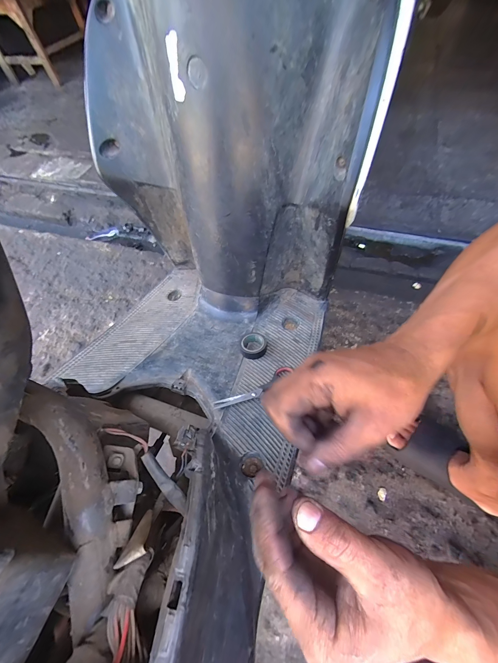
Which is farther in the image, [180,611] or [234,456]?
[234,456]

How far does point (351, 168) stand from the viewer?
29.8 centimetres

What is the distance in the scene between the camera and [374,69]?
0.866ft

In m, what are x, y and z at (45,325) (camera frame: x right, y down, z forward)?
(-0.647, -0.016, 0.878)

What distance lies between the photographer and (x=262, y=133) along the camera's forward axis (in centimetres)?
34.3

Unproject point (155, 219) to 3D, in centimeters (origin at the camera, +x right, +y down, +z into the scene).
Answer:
(-17.3, -20.7, 51.8)

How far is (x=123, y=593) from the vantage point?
140mm

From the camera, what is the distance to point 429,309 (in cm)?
22.8

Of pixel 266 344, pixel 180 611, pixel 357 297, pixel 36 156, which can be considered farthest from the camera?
pixel 36 156

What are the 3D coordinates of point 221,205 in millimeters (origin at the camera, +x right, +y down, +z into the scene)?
(-39, -178, 398)

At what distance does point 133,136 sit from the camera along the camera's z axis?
1.406ft

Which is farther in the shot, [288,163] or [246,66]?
[288,163]

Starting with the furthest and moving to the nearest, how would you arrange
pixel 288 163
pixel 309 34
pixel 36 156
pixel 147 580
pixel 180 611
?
pixel 36 156, pixel 288 163, pixel 309 34, pixel 147 580, pixel 180 611

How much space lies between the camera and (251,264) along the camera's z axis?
45.7cm

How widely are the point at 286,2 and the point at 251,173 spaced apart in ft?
0.481

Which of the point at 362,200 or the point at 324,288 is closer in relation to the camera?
the point at 324,288

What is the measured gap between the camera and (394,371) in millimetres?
189

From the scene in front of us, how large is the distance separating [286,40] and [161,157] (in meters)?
0.233

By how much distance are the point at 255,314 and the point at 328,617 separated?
1.365 ft

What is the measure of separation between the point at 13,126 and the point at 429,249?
220.4 cm

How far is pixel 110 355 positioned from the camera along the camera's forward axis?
48.2cm

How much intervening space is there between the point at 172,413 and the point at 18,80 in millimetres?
2761

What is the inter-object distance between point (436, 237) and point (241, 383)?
87.9cm
